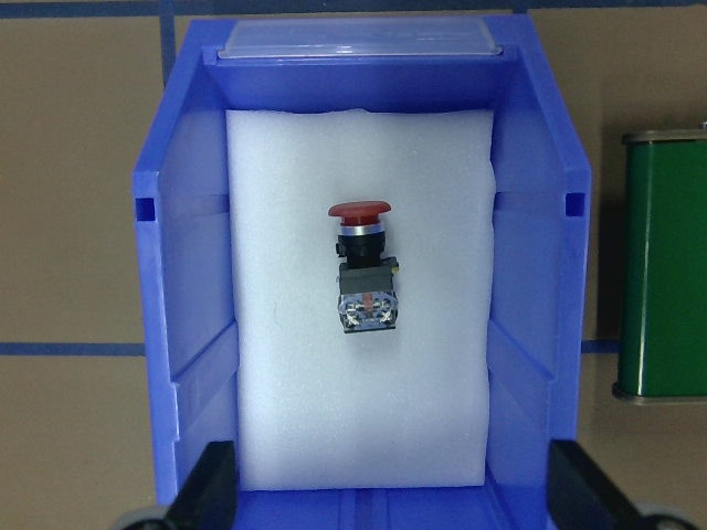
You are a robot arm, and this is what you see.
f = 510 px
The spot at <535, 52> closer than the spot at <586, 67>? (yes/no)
Yes.
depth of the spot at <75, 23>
34.5 cm.
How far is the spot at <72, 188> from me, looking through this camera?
36.2 cm.
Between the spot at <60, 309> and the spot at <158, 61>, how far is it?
19.2 cm.
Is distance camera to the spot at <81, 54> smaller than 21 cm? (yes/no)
No.
